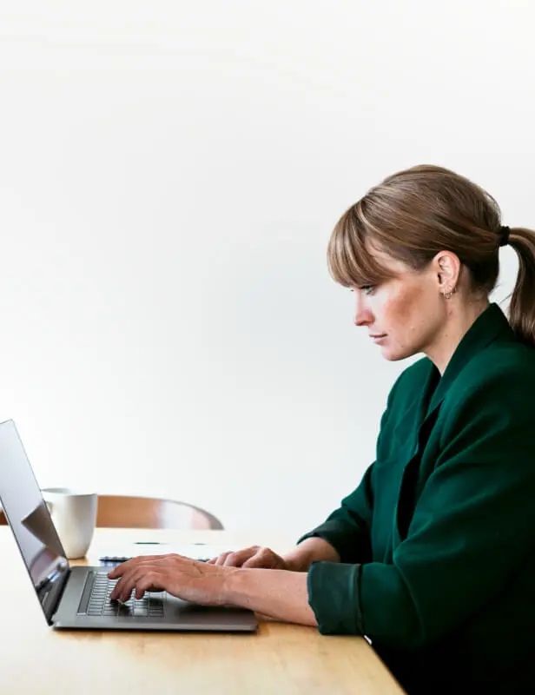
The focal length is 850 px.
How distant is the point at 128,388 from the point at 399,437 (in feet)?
4.65

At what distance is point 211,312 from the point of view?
281 centimetres

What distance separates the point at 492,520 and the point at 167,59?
2106mm

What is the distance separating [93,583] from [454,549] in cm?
55

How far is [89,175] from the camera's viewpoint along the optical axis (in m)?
2.76

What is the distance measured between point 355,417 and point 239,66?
4.02ft

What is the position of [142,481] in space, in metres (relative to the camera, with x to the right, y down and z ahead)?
(-0.41, 0.44, 2.79)

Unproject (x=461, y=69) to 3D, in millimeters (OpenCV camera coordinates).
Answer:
(651, -930, 2859)

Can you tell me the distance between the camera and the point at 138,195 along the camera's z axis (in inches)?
109

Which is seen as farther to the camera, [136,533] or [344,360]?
[344,360]

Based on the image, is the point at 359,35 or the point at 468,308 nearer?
the point at 468,308

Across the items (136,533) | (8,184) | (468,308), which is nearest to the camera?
(468,308)

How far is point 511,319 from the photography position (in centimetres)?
143

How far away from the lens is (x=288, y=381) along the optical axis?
2846 mm

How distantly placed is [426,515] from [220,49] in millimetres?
2053

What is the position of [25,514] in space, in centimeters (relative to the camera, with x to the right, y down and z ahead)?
(-35, 24, 123)

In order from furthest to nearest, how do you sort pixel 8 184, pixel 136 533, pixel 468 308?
pixel 8 184
pixel 136 533
pixel 468 308

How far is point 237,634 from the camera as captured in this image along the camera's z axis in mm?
1103

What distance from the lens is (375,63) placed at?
2838 mm

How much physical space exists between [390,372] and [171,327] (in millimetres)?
754

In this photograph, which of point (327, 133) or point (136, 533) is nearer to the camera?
point (136, 533)

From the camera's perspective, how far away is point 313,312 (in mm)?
2844

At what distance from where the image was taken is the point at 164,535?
1781 millimetres
